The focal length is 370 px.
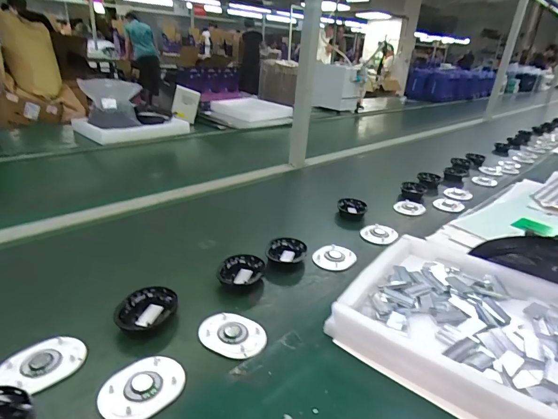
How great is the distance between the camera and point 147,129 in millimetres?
1302

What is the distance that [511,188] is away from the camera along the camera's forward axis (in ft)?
3.587

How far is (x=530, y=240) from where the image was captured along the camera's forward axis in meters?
0.625

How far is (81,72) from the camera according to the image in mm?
2494

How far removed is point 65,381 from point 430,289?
1.626 feet

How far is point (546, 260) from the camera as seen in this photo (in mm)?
586

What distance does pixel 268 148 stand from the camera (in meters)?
1.540

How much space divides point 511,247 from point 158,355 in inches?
22.94

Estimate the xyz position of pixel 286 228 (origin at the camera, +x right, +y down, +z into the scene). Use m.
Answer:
(0.020, 0.053, 0.997)

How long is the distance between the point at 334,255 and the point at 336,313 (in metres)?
0.229

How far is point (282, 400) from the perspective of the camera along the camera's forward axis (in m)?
0.398

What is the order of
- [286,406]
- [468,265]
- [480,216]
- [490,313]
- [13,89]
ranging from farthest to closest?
[13,89], [480,216], [468,265], [490,313], [286,406]

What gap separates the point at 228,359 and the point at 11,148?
120.8cm

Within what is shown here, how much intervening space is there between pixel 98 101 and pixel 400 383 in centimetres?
138.7

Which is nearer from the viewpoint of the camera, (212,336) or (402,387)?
(402,387)

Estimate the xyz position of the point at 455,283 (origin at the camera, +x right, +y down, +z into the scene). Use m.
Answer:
(0.273, 0.113, 0.565)

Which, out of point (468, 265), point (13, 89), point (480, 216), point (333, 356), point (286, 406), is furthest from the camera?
point (13, 89)

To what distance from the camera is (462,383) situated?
0.399 meters

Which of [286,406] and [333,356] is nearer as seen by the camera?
[286,406]

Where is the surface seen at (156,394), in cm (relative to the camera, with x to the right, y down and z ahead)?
(-13.3, 20.0, 39.5)

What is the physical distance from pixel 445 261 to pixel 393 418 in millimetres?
324

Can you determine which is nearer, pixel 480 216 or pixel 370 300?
pixel 370 300

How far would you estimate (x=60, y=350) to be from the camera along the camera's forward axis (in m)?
0.443
